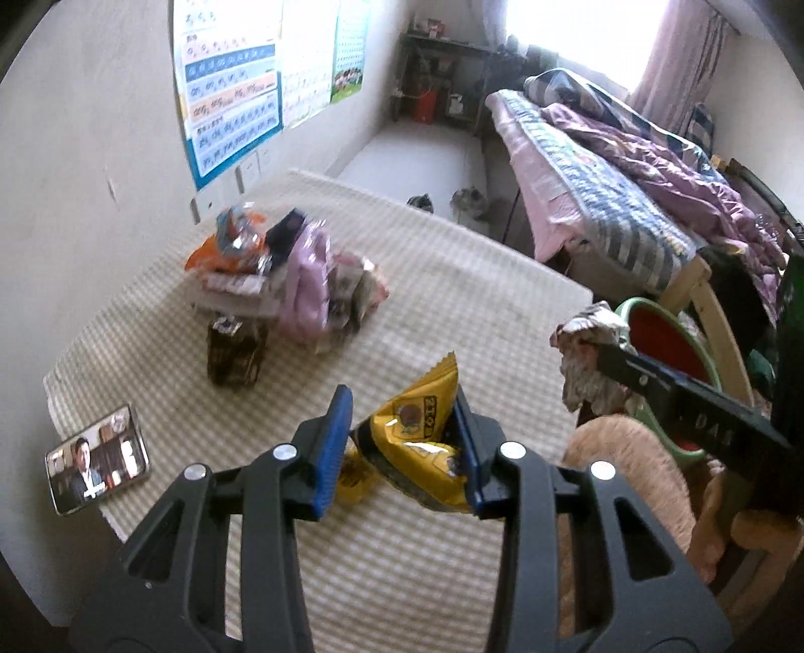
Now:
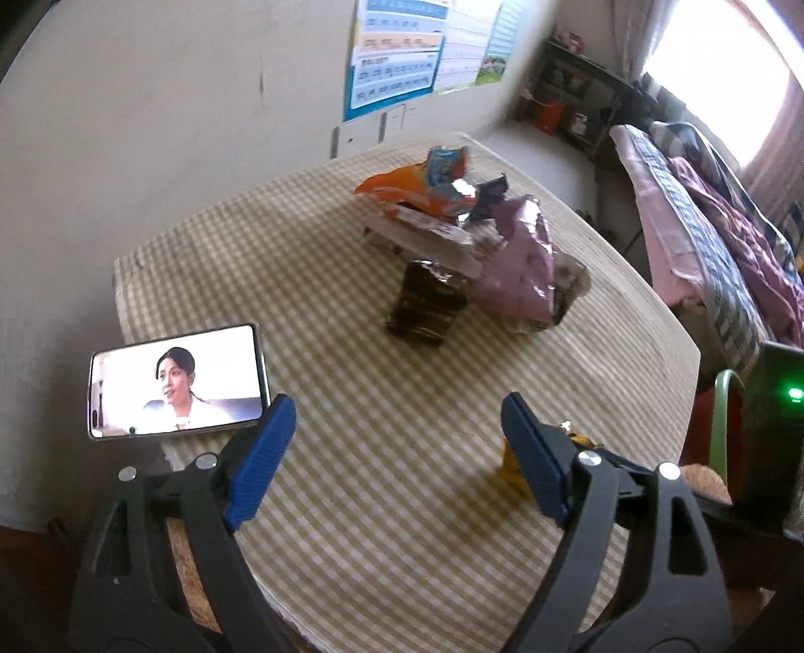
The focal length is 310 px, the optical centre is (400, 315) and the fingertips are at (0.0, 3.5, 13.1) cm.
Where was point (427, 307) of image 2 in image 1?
[234, 356]
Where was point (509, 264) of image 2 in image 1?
[290, 296]
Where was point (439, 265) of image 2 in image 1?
[235, 318]
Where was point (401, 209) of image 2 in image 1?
[210, 276]
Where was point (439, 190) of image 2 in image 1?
[228, 251]
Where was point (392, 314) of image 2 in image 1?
[209, 371]
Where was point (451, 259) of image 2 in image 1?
[253, 306]
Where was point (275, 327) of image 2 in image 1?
[143, 403]
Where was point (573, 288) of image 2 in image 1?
[359, 294]
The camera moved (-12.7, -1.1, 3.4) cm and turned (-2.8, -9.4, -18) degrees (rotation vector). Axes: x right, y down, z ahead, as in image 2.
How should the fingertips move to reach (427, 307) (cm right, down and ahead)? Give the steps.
Same point in image 1: (234, 356)
Lens distortion: too large to triangulate
Estimated depth ≈ 22.1 cm
Right of the camera = (x - centre x) * depth / focal length = (427 - 400) * 22.1 / 310 = 1.9 cm
Down from the camera = (y - centre y) * depth / focal length = (307 - 315) * 22.1 / 310 = -0.6 cm
Offset = (right, down, depth) - fingertips = (1.9, -0.6, 22.1) - (0.0, 3.5, 13.1) = (1.9, -4.1, 9.0) cm
Between the fingers? no
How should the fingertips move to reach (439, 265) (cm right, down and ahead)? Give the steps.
Same point in image 1: (235, 318)
Lens distortion: too large to triangulate
Estimated depth ≈ 25.5 cm
Right of the camera = (x - centre x) * depth / focal length = (439 - 400) * 25.5 / 310 = 3.2 cm
Down from the camera = (y - centre y) * depth / focal length = (265 - 315) * 25.5 / 310 = -4.1 cm
Offset = (right, down, depth) - fingertips = (3.2, -4.1, 25.5) - (0.0, 3.5, 13.1) = (3.2, -7.6, 12.4) cm
Between the fingers? no
